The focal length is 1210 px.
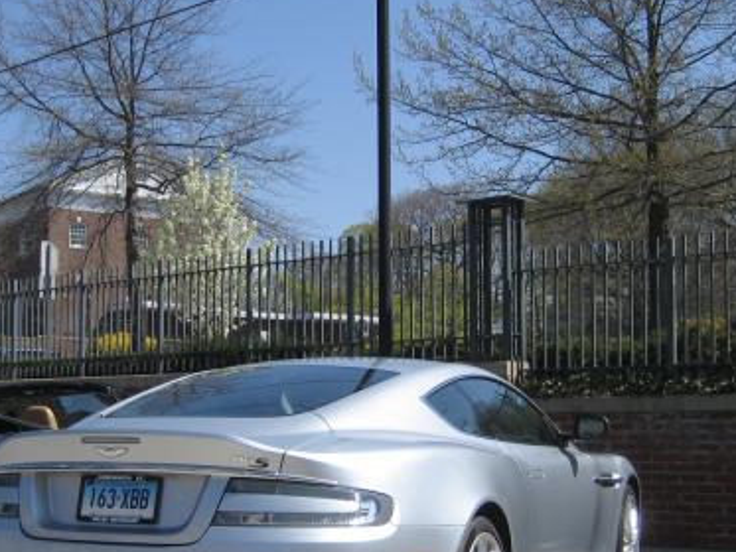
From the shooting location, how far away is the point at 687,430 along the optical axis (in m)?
9.79

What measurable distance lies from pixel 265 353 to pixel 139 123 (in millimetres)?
12337

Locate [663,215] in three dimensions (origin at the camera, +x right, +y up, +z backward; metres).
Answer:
(3.54, 0.71, -14.91)

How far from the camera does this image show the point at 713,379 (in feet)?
32.9

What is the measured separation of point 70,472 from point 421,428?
1.42 meters

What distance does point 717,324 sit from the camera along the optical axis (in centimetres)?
1002

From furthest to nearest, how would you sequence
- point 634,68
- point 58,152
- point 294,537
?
point 58,152 → point 634,68 → point 294,537

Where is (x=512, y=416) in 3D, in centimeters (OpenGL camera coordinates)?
(70, -69, -595)

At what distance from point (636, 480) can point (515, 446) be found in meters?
2.26

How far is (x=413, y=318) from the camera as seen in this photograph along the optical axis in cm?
1186

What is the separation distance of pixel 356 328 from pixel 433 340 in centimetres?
90

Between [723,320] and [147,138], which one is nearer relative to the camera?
[723,320]

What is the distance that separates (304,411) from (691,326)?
604 cm

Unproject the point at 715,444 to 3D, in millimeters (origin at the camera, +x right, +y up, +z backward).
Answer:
(2719, -1330, -9652)

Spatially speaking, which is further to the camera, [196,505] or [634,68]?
[634,68]

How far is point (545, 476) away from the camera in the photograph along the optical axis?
5.75 metres

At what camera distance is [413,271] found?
11861 mm

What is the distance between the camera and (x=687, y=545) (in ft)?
31.6

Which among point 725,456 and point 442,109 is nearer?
point 725,456

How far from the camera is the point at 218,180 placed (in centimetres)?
3257

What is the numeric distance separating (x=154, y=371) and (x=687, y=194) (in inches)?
262

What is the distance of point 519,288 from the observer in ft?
36.5

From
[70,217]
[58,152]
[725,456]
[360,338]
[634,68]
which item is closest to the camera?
[725,456]
